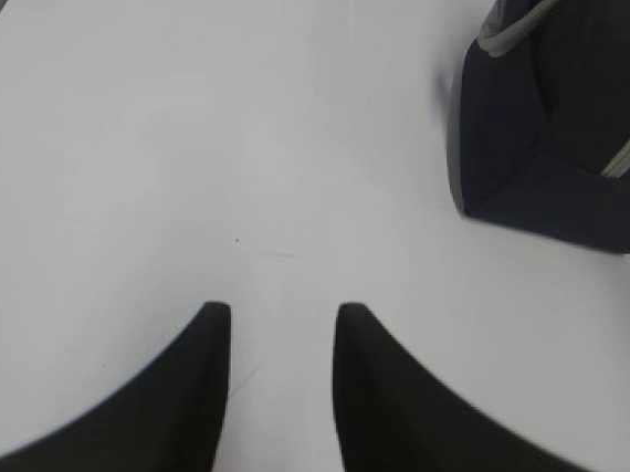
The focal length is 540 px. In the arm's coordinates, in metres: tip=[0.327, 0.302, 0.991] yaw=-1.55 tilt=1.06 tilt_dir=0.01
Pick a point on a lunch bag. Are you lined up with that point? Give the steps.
Lunch bag: pixel (553, 129)
Where the gripper would land, going straight down: below the picture
Offset right in the picture ≈ 0.189 m
Offset up in the picture ≈ 0.232 m
Picture right, in the arm's axes = (cos(yaw), sin(yaw)) = (cos(-1.55), sin(-1.55)) = (0.021, -1.000)
Picture up, in the arm's axes = (-sin(yaw), cos(yaw)) = (1.000, 0.021)
Move = offset right × picture right + offset up × picture up = 0.189 × (0.021, -1.000) + 0.232 × (1.000, 0.021) = (0.236, -0.184) m
Target = tip + move = (0.327, 0.302) + (0.236, -0.184) = (0.563, 0.118) m
Length of the move = √(0.236² + (-0.184)²) = 0.299 m
Lined up (within 0.02 m)? 0.299 ≥ 0.02, so no
